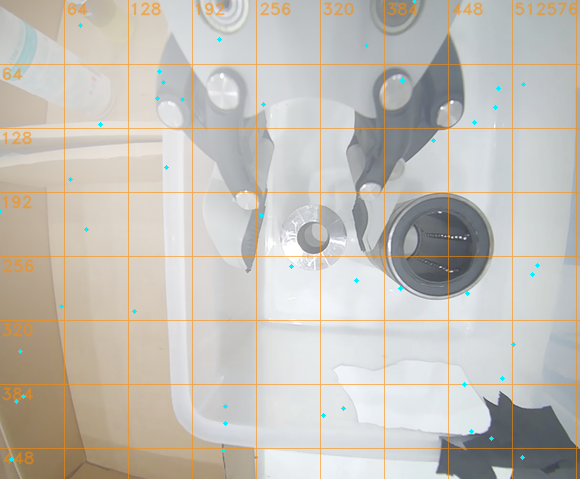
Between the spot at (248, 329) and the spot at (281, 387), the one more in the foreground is the spot at (281, 387).
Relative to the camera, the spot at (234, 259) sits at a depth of 11.0 cm.
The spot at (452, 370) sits 13.0 cm from the camera.
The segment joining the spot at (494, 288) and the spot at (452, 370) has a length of 7.6 cm.
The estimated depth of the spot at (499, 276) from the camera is 15.8 cm.
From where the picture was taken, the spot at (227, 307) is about 13.1 cm away.
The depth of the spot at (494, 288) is 16.1 cm.
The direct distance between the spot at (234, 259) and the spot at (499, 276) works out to 19.0 cm.
